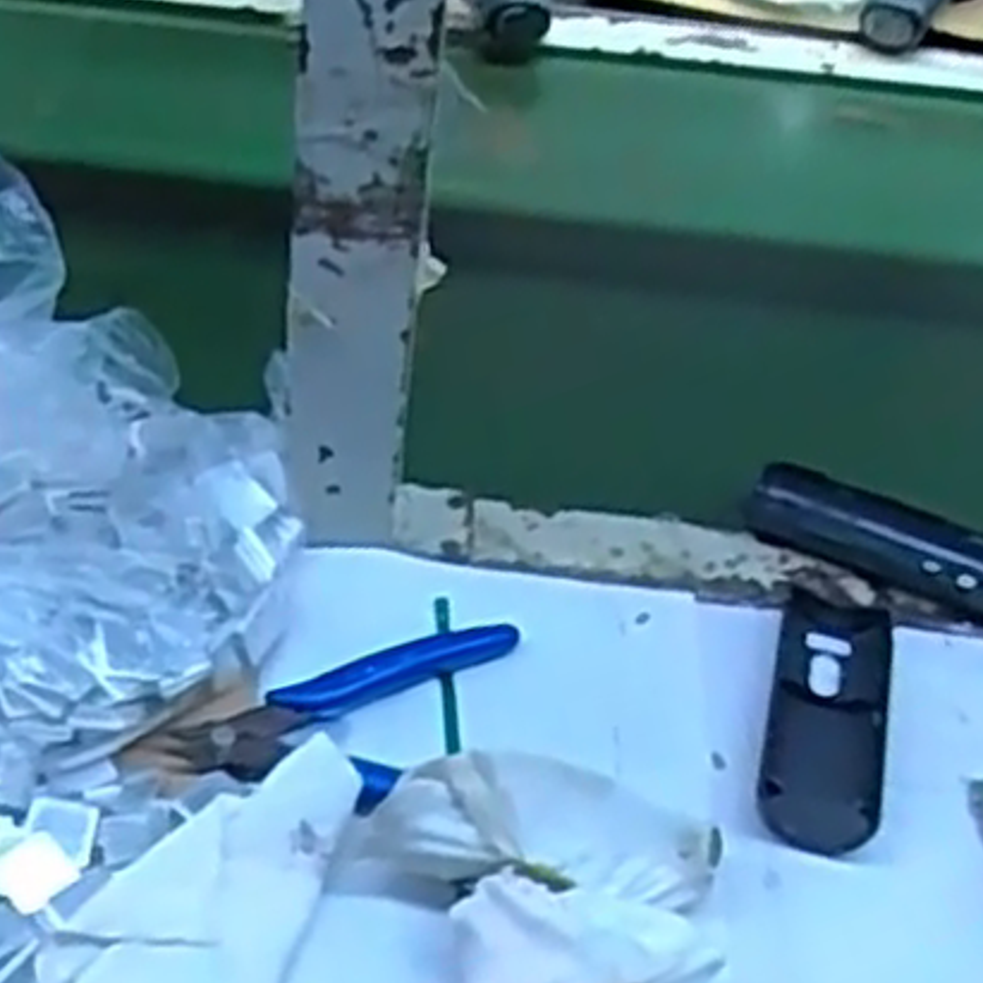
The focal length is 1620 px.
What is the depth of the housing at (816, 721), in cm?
53.2
